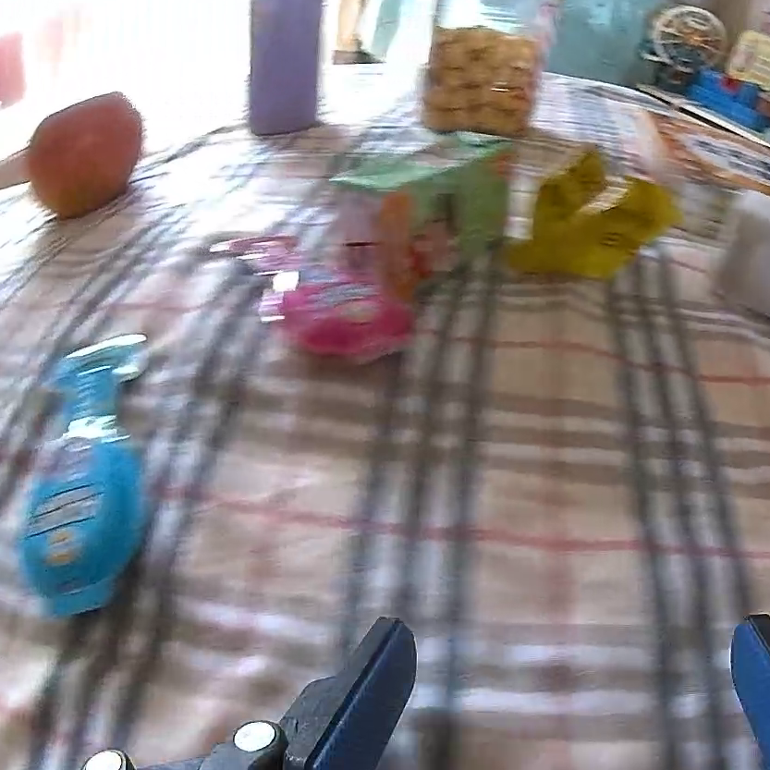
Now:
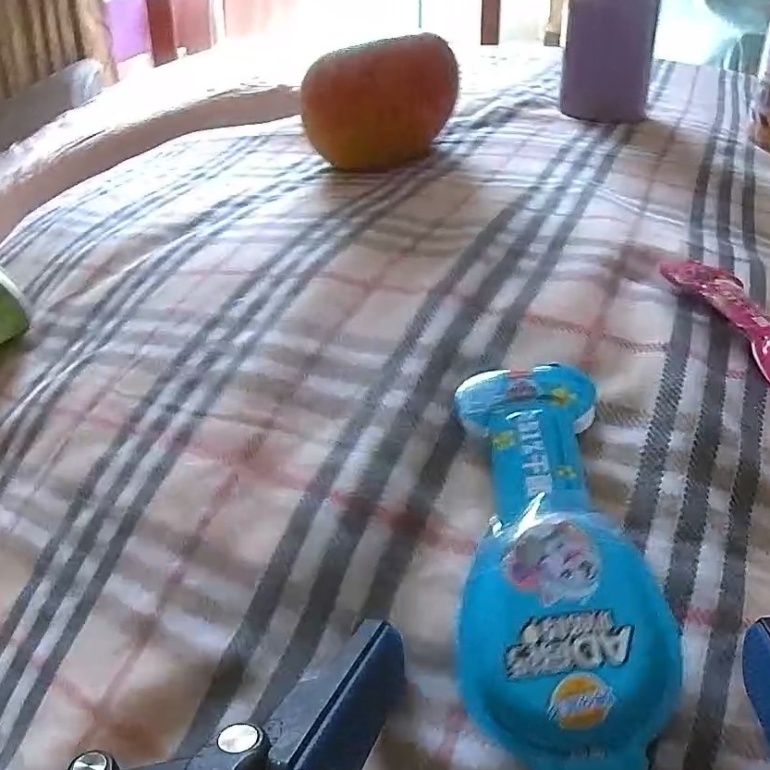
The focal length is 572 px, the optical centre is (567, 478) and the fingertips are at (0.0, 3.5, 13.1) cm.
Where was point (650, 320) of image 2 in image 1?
[206, 288]
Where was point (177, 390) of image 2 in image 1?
out of view
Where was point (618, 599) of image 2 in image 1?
[98, 478]
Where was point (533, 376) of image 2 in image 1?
[99, 347]
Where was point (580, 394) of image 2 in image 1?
[127, 352]
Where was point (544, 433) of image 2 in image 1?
[96, 384]
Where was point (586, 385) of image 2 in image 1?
[136, 346]
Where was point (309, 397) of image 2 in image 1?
out of view
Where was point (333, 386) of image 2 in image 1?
out of view
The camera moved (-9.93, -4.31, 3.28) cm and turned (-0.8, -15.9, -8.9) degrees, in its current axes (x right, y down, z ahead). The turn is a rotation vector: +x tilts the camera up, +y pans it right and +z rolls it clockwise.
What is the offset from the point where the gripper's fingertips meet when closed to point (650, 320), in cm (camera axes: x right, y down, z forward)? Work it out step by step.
In image 1: (206, 288)
Lens distortion: too large to triangulate
Estimated depth ≈ 17.6 cm
Right of the camera = (x - centre x) · depth / focal length = (650 - 567) · 17.6 / 572 = 2.6 cm
Down from the camera = (y - centre y) · depth / focal length = (320 - 478) · 17.6 / 572 = -4.9 cm
From the fingertips = (right, down, depth) - fingertips = (2.6, -4.9, 17.6) - (0.0, 3.5, 13.1) = (2.6, -8.4, 4.5) cm
Would closing now pinch that exact spot? no
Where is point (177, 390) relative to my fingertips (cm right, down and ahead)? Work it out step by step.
In image 1: out of view, so can't triangulate
Estimated depth ≈ 14.9 cm
Right of the camera ≈ -12.4 cm
Down from the camera ≈ -2.8 cm
From the fingertips = (right, down, depth) - fingertips = (-12.4, -2.8, 14.9) - (0.0, 3.5, 13.1) = (-12.4, -6.3, 1.8) cm
Would closing now pinch that exact spot? no
